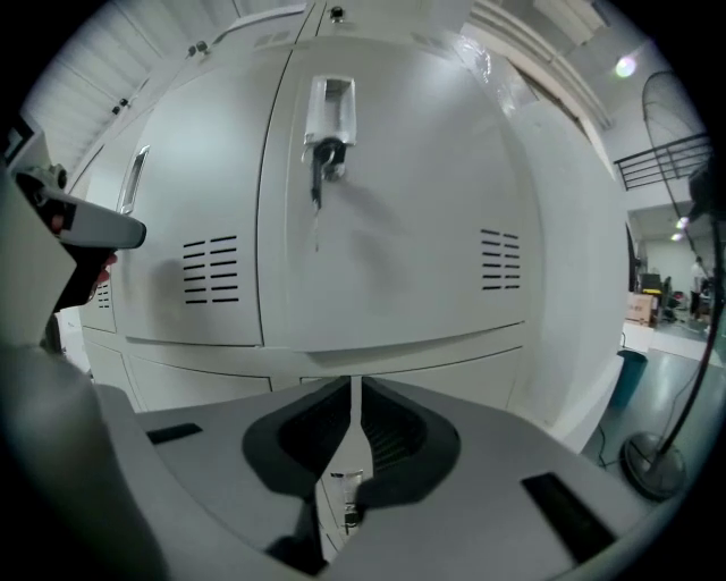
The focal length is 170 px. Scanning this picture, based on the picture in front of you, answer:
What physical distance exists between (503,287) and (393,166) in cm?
16.1

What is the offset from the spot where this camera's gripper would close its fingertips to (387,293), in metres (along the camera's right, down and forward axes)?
(0.029, -0.052, 0.029)

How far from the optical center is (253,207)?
0.422 ft

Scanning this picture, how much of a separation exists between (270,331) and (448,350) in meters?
0.168

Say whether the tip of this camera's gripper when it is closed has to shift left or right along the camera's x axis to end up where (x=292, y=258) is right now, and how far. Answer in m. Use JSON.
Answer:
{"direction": "left", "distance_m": 0.046}

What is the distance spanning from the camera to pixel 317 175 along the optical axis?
0.306ft

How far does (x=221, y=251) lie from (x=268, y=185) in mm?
73

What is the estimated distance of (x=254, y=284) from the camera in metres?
0.135

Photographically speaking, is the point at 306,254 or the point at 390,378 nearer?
the point at 306,254

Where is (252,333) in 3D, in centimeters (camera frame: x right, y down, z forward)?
(-9.7, 3.7, 13.8)

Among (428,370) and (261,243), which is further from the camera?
(428,370)

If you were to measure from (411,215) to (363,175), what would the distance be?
5.1cm

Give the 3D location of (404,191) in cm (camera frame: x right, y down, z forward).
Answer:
(3.7, -8.4, 12.8)

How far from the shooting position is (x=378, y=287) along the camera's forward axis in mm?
134

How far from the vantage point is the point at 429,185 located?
130 mm

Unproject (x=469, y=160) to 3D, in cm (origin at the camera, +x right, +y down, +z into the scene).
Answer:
(11.4, -13.7, 13.3)

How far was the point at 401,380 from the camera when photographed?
0.497 feet

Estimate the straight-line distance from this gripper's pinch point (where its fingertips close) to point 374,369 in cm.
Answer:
5.1

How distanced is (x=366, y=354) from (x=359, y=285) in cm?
6.2

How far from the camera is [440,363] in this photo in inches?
6.09

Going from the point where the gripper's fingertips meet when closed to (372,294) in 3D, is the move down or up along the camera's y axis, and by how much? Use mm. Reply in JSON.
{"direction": "up", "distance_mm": 52}

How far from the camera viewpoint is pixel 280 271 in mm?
136

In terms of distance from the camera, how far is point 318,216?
12.2cm

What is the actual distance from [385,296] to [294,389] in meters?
0.092
